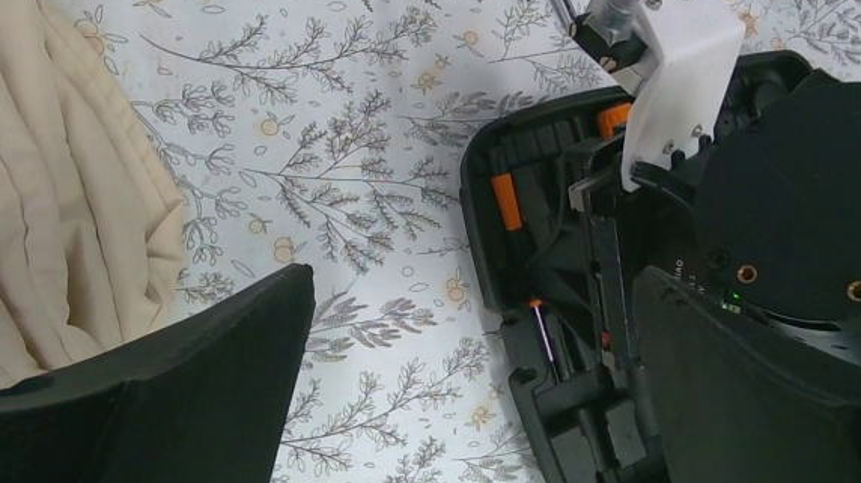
[request] Suppose a fan blew on the tool case at <569, 262> from the side that faces away from the centre of the picture. Which way would it get pushed, left or right?
[reply] left
[request] Is a small leftward camera yaw a good way to centre the tool case at <569, 262>?
[reply] no
